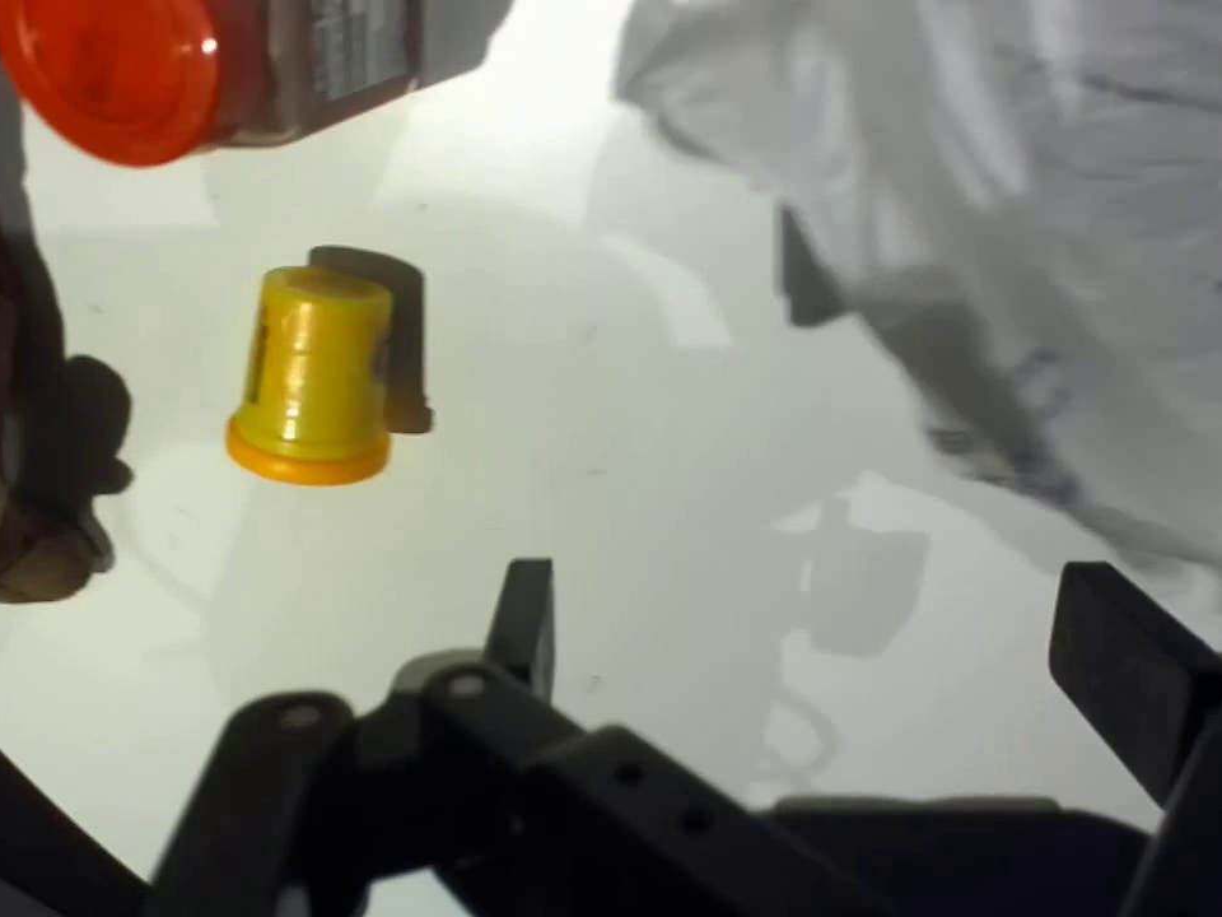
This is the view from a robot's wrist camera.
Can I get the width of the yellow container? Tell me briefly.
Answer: Probably around 3.9 cm.
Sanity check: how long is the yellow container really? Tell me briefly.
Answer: About 6.3 cm.
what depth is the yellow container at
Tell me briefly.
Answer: Looks like 27.1 cm.
